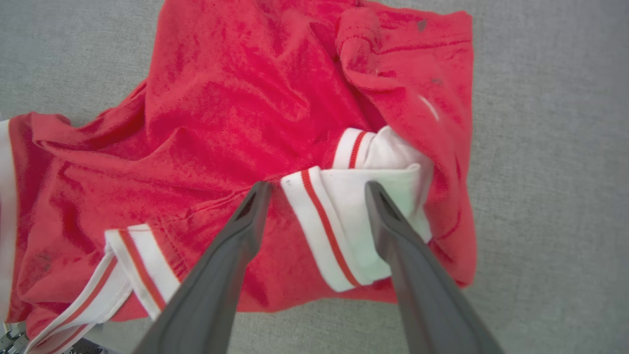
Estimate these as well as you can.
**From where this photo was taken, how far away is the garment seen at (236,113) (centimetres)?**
15.2 cm

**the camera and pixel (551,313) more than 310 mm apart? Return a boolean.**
false

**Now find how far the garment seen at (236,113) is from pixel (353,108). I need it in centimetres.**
7.3 cm

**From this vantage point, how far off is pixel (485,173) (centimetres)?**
14.5 cm

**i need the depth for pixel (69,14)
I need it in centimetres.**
18.9 cm

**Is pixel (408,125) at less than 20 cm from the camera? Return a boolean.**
true

